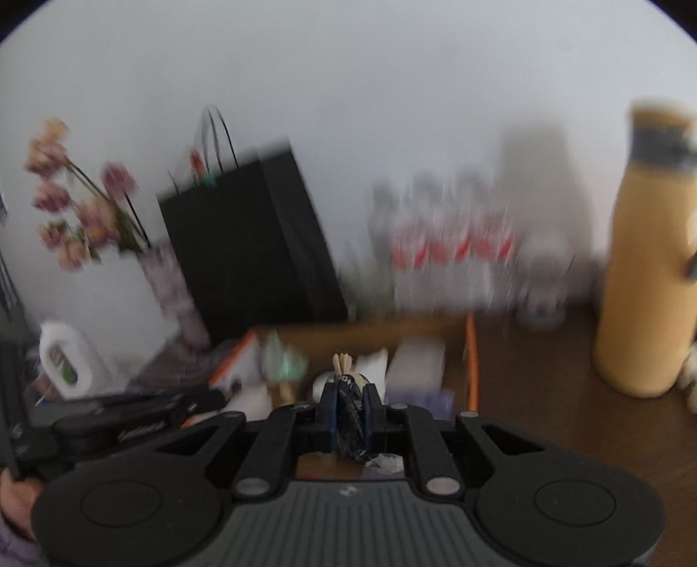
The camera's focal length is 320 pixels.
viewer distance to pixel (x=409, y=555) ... 39 millimetres
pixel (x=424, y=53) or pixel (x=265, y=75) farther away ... pixel (x=265, y=75)
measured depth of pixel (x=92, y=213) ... 403 millimetres
